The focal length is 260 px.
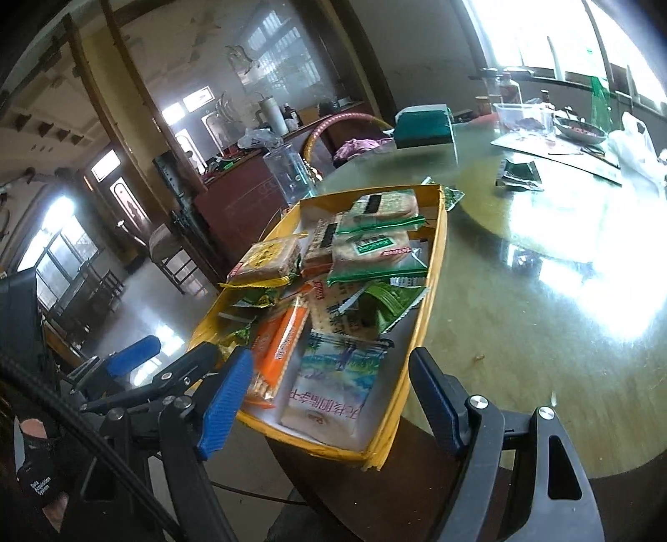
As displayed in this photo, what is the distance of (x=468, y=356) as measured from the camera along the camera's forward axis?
0.197 metres

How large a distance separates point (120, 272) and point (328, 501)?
4.727 m

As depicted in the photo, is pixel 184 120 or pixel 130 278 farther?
pixel 130 278

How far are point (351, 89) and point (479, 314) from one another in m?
1.785

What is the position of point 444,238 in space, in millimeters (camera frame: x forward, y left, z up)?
(259, -124, 48)

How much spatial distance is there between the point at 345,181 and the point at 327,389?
44.8 cm

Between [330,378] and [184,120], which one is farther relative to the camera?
[184,120]

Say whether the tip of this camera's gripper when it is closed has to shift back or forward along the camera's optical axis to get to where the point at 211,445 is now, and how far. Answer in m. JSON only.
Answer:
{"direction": "back", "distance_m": 0.066}

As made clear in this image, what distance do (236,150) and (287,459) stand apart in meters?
1.432

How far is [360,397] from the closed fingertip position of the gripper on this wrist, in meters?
0.057

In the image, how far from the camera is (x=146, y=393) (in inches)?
3.64

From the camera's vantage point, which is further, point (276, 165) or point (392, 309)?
point (276, 165)

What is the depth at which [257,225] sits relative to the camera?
4.249ft

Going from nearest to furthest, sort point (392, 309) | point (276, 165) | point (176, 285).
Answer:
point (392, 309) → point (276, 165) → point (176, 285)

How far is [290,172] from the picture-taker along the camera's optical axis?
539 mm

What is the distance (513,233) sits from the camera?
0.245 metres

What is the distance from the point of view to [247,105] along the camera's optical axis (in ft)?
3.774

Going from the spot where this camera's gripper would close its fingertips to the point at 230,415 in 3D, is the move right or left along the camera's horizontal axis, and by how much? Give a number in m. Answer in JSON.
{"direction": "left", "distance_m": 0.039}

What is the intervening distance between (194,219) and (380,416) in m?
1.294

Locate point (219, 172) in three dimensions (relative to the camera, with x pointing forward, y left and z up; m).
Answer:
(1.132, 0.560, 0.558)

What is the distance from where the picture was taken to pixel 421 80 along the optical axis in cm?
128.7

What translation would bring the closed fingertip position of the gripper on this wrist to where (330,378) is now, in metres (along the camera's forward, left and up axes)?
(0.052, 0.001, -0.035)

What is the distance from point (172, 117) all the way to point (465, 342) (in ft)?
5.037

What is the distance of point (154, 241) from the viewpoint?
1.871m

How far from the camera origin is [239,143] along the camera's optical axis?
115.0 centimetres

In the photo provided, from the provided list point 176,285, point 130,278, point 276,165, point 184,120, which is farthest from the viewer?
point 130,278

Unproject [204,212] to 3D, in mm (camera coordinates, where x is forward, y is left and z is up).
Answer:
(1133, 626, 346)
